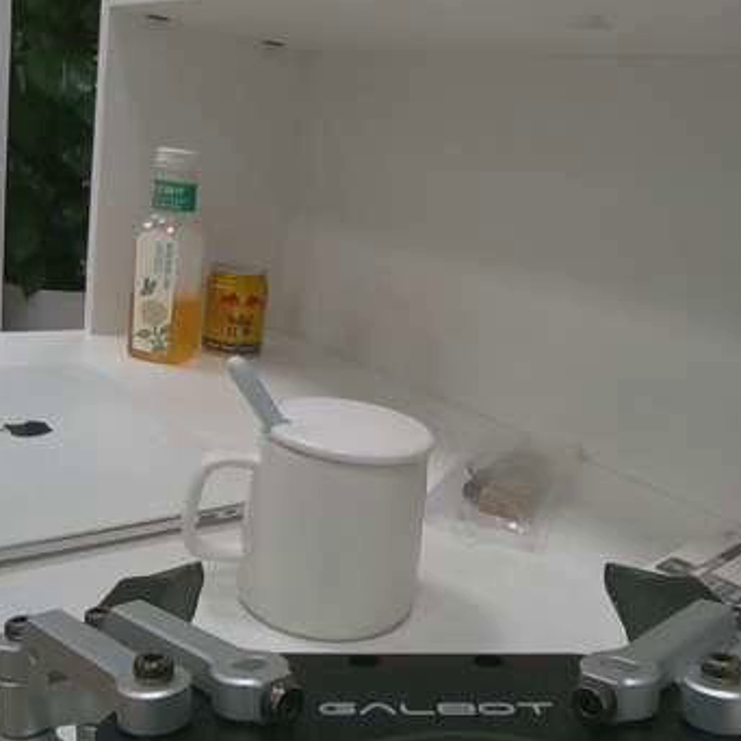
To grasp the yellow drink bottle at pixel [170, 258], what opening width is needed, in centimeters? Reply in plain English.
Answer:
To fit around the yellow drink bottle at pixel [170, 258], the fingers should spread 6.5 cm.
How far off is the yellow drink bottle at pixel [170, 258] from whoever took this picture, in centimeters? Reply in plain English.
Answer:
Seen from the camera, the yellow drink bottle at pixel [170, 258] lies at a depth of 79.7 cm.
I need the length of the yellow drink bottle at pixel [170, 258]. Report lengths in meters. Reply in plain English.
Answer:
At its longest, the yellow drink bottle at pixel [170, 258] measures roughly 0.203 m.
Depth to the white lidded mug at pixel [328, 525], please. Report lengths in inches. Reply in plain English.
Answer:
Seen from the camera, the white lidded mug at pixel [328, 525] lies at a depth of 15.3 in.
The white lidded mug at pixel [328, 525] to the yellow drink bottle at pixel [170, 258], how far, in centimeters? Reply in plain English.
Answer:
distance from the white lidded mug at pixel [328, 525] to the yellow drink bottle at pixel [170, 258] is roughly 47.7 cm
